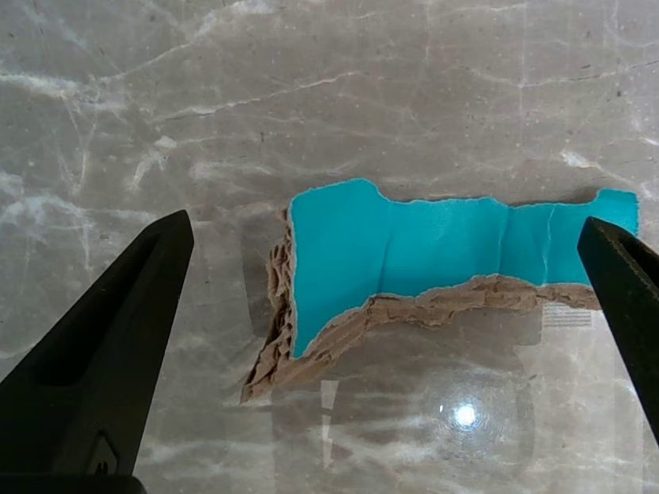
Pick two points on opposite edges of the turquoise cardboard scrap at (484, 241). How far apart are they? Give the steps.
Physical span: about 10.5 cm
Edges: (268, 298), (638, 201)
Span in pixels = sqrt((638 - 268)^2 + (298 - 201)^2) = 383 px
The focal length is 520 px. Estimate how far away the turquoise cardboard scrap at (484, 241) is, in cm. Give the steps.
Distance from the camera = focal length * physical span / span in pixels = 520 * 10.5 / 383 = 14.3 cm
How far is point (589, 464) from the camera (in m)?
0.145
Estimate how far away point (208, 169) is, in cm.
14.6
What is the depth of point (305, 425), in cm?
14.7
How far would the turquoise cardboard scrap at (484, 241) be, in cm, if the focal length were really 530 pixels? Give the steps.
Distance from the camera = focal length * physical span / span in pixels = 530 * 10.5 / 383 = 14.5 cm
